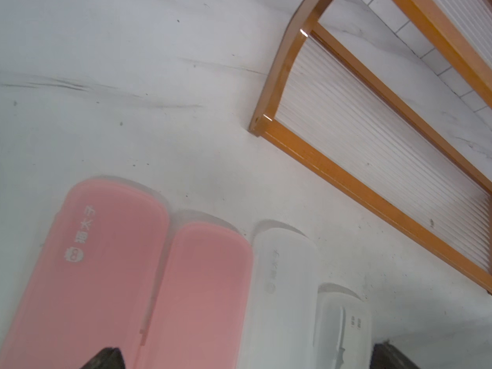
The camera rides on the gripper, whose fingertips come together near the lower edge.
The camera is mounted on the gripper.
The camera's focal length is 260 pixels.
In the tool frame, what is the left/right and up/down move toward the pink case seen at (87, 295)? left by 0.104 meters, then down by 0.044 meters
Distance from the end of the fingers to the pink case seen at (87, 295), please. 0.135 meters
